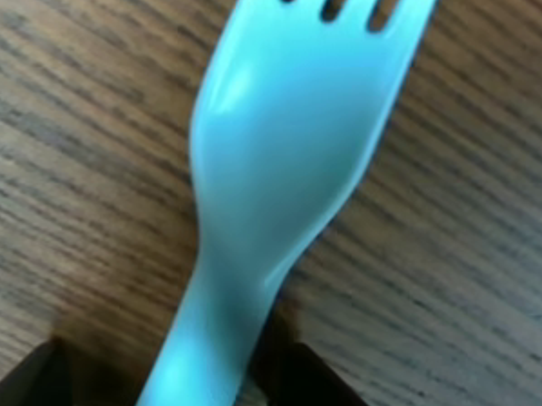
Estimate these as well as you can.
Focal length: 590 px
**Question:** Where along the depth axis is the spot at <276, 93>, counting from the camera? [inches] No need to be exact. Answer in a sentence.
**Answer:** Measured from the camera, the spot at <276, 93> is 3 inches away.

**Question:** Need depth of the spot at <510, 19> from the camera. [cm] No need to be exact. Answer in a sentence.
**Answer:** Relative to the camera, the spot at <510, 19> sits at a depth of 9 centimetres.

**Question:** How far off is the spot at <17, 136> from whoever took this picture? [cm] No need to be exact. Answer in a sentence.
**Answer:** Relative to the camera, the spot at <17, 136> sits at a depth of 8 centimetres.

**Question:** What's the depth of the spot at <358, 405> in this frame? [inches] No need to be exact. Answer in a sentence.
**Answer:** Seen from the camera, the spot at <358, 405> lies at a depth of 3 inches.

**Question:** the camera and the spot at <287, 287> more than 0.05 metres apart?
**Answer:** Yep.

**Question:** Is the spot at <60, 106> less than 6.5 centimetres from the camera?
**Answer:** Nope.

